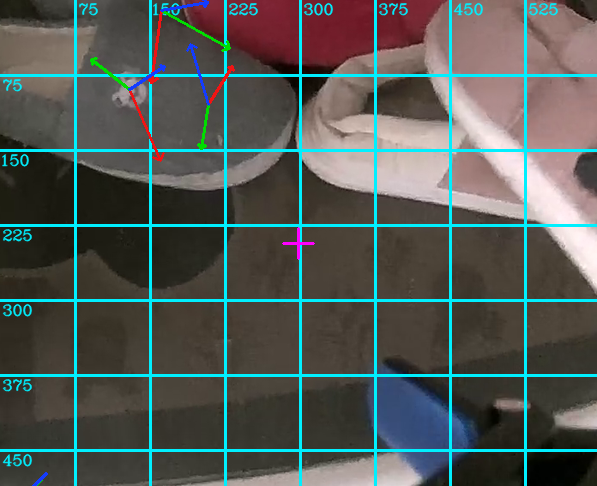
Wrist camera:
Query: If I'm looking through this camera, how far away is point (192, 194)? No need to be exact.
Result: By my estimate, point (192, 194) is 441 mm from the camera.
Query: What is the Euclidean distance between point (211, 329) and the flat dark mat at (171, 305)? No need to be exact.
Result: The distance of point (211, 329) from the flat dark mat at (171, 305) is about 31 mm.
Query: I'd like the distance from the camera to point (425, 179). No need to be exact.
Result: Relative to the camera, point (425, 179) sits at a depth of 413 mm.
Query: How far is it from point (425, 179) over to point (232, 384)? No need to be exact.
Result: Point (232, 384) lies at a distance from point (425, 179) of about 178 mm.
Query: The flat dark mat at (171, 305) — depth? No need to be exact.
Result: The flat dark mat at (171, 305) is at a depth of 403 mm.
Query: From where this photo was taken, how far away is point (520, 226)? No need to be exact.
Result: Point (520, 226) is at a depth of 434 mm.
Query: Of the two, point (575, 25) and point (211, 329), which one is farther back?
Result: Of the two, point (575, 25) and point (211, 329), the farther is point (211, 329).
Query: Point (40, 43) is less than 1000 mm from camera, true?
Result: yes
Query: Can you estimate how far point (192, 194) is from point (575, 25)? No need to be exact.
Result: The actual distance between point (575, 25) and point (192, 194) is close to 278 mm.
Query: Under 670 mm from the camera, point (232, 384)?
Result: yes
